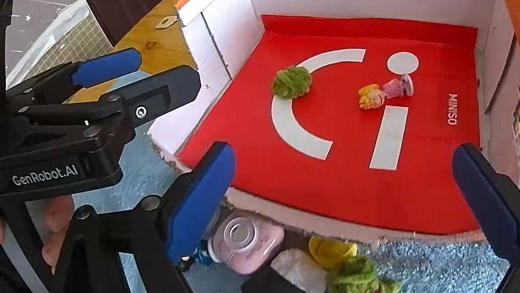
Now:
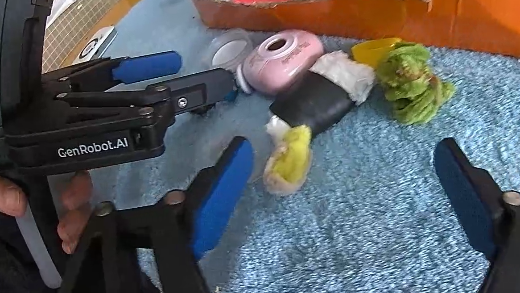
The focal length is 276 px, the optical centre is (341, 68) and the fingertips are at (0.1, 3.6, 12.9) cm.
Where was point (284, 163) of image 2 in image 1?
out of view
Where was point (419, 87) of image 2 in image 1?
out of view
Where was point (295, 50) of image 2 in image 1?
[256, 245]
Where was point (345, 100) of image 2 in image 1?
out of view
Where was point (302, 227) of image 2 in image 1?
out of view
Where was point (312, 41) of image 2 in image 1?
[272, 234]
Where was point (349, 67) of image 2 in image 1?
[304, 273]
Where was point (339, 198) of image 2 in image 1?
out of view
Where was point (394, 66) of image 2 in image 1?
[340, 292]
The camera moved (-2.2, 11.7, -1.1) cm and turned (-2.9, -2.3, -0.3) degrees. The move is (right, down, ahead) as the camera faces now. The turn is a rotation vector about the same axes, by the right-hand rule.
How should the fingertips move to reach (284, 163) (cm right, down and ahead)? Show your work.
Same point in image 1: out of view, so can't triangulate
Depth by eye ≈ 11.8 cm
Right of the camera ≈ -2.6 cm
Down from the camera ≈ 4.3 cm
From the fingertips = (right, down, depth) − fingertips = (-2.6, 4.3, 11.8) − (0.1, 3.6, 12.9) = (-2.7, 0.7, -1.1) cm
Between the fingers? maybe
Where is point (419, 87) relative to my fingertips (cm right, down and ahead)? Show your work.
Same point in image 1: out of view, so can't triangulate
Depth by eye ≈ 12.5 cm
Right of the camera = (x − centre x) × depth ÷ focal length = (419 − 341) × 12.5 ÷ 276 = 3.5 cm
Down from the camera = (y − centre y) × depth ÷ focal length = (87 − 68) × 12.5 ÷ 276 = 0.9 cm
From the fingertips = (right, down, depth) − fingertips = (3.5, 0.9, 12.5) − (0.1, 3.6, 12.9) = (3.4, -2.7, -0.4) cm
Between the fingers? no
